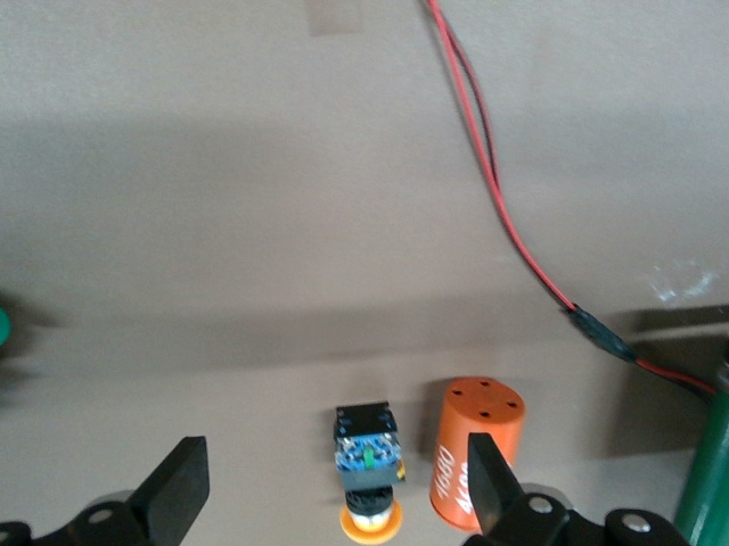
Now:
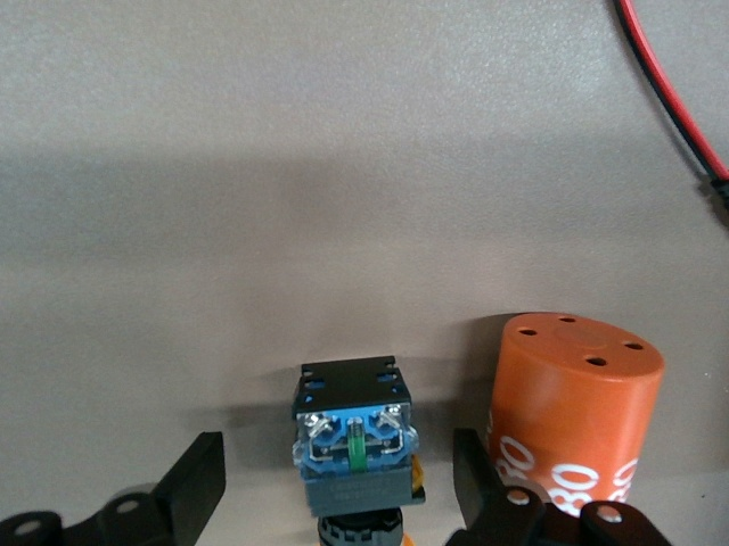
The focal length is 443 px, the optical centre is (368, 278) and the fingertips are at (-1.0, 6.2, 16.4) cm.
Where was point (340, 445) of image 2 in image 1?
[360, 454]
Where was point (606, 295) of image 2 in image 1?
[508, 368]
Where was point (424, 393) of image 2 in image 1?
[404, 422]
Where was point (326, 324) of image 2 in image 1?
[350, 386]
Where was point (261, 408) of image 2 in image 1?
[312, 430]
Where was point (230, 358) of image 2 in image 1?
[297, 403]
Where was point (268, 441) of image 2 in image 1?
[316, 447]
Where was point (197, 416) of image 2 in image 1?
[277, 433]
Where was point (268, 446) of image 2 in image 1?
[316, 449]
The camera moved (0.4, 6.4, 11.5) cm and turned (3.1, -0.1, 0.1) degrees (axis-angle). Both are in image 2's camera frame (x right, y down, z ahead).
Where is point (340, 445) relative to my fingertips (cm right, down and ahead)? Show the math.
In image 1: (360, 454)
Lens distortion: small, but the parallax is too slight for a reliable depth
Estimated depth ≈ 12.9 cm
Right of the camera = (x - centre x) × depth / focal length = (340 - 368) × 12.9 / 443 = -0.8 cm
Down from the camera = (y - centre y) × depth / focal length = (445 - 278) × 12.9 / 443 = 4.9 cm
Offset = (right, down, depth) - fingertips = (-0.8, 4.9, 12.9) - (-1.0, 6.2, 16.4) = (0.2, -1.3, -3.5) cm
Between the fingers? maybe
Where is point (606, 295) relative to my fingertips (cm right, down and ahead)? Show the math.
In image 1: (508, 368)
Lens distortion: small
Without the rotation = (508, 368) rotated by (-3.1, 0.1, -0.1) degrees = (511, 393)
Disparity in y = 393 - 295 = 98 px
Pixels from centre = 393 - 278 = 115 px
Depth = (focal length × move down - pixels from centre × move ahead) / disparity = (443 × 6.4 - 115 × 11.5) / 98 = (2835.2 - 1322.5) / 98 = 1512.7 / 98 = 15.4 cm
Right of the camera = (x - centre x) × depth / focal length = (606 - 368) × 15.4 / 443 = 8.3 cm
Down from the camera = (y - centre y) × depth / focal length = (295 - 278) × 15.4 / 443 = 0.6 cm
Offset = (right, down, depth) - fingertips = (8.3, 0.6, 15.4) - (-1.0, 6.2, 16.4) = (9.3, -5.6, -1.0) cm
Between the fingers? no
